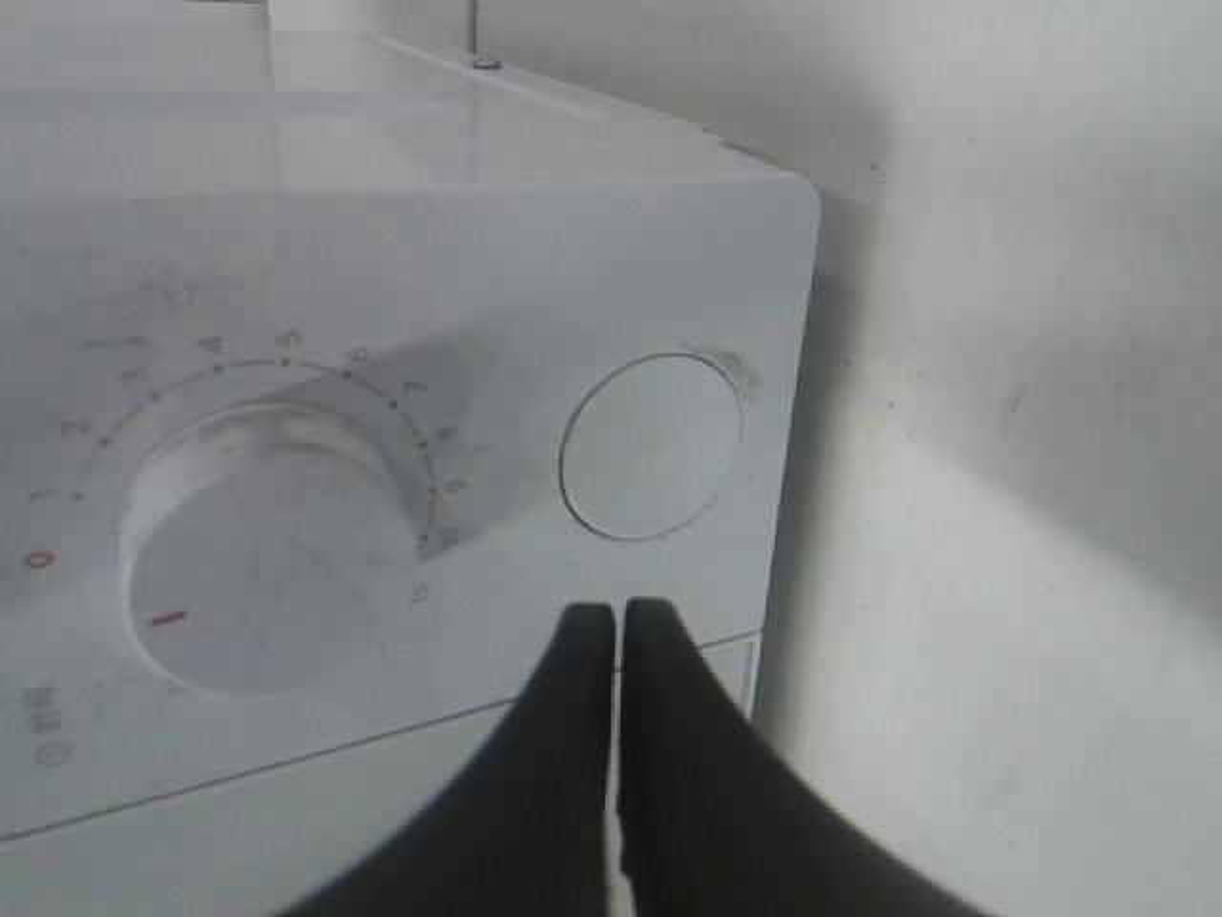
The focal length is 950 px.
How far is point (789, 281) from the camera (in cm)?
16.4
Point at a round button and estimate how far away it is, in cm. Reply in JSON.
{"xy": [650, 446], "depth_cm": 16.4}
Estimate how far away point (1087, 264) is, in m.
0.14
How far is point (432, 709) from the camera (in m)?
0.17
